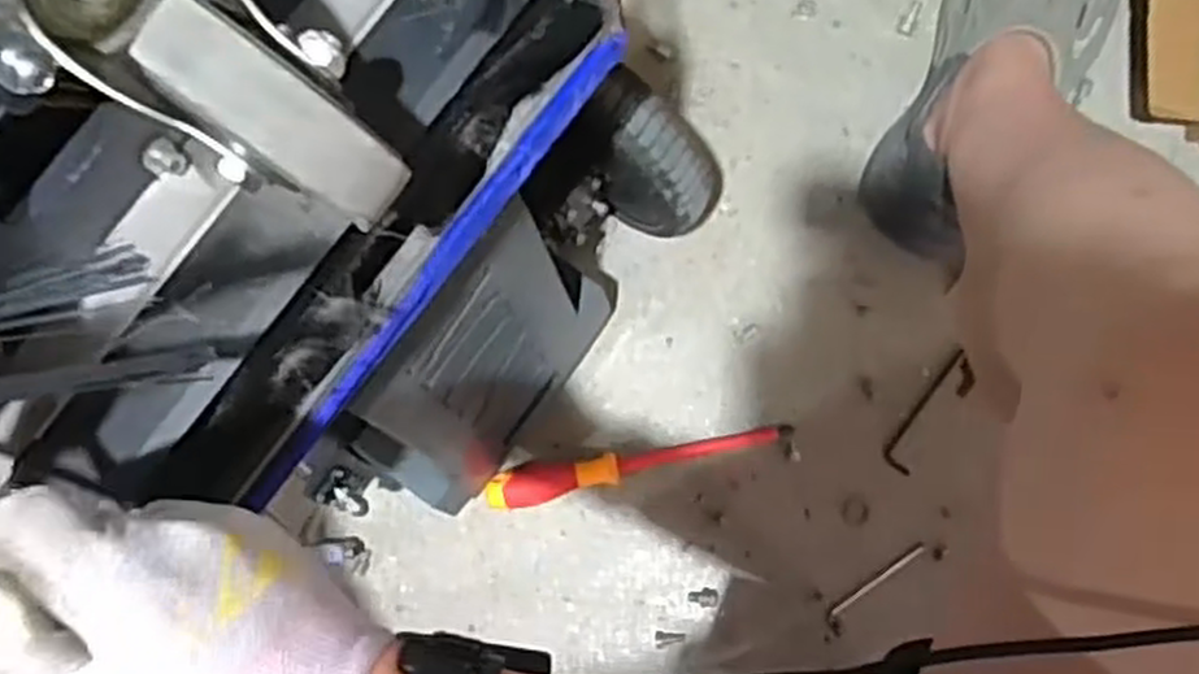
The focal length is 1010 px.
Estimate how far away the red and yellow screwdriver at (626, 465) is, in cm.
84.5
